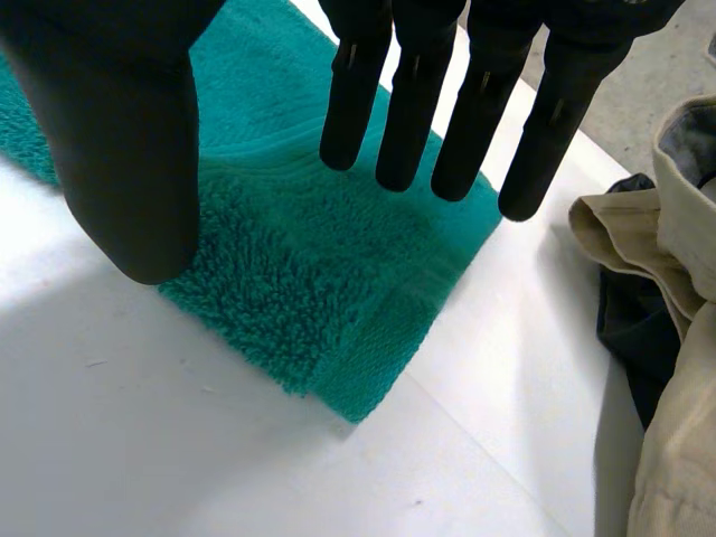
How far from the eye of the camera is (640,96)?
1.662 feet

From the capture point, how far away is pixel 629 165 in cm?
53.7

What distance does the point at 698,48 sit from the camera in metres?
0.465

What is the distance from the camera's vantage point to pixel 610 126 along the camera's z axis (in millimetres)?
533

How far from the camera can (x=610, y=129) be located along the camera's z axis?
533 millimetres

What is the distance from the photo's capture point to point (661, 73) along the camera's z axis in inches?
19.21

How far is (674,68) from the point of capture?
1.580 ft

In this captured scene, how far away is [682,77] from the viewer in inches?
18.90
